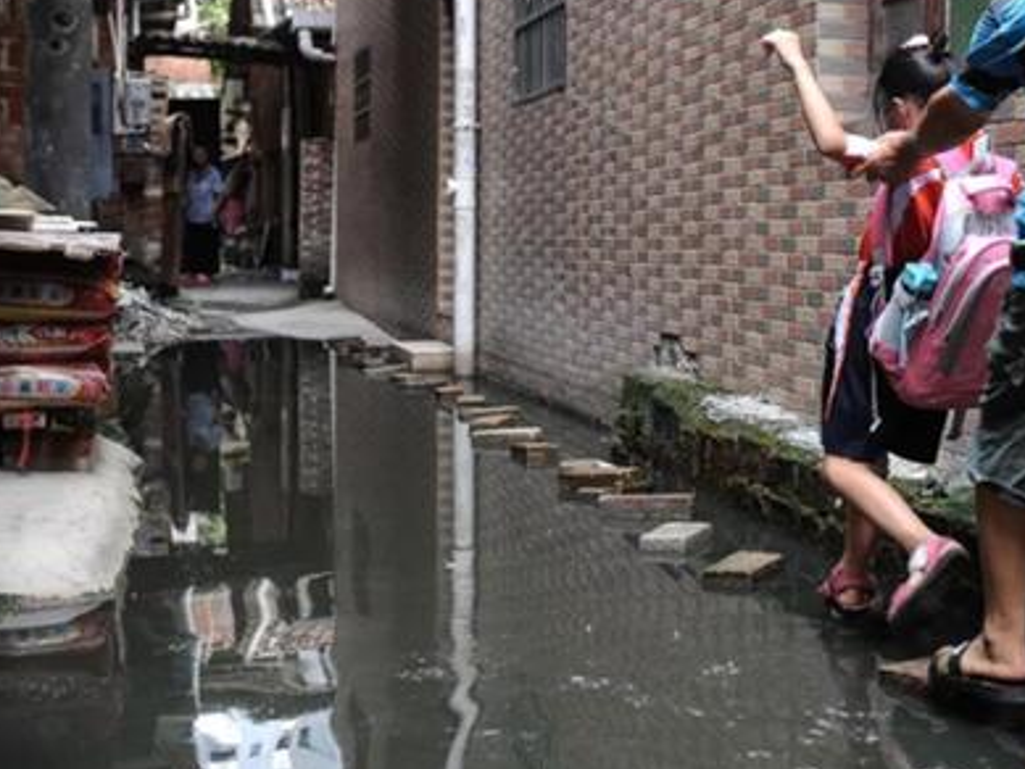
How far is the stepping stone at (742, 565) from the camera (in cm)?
537.1
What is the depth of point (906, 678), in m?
4.121
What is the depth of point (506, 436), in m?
8.789
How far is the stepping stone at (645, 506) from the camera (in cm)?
659.0
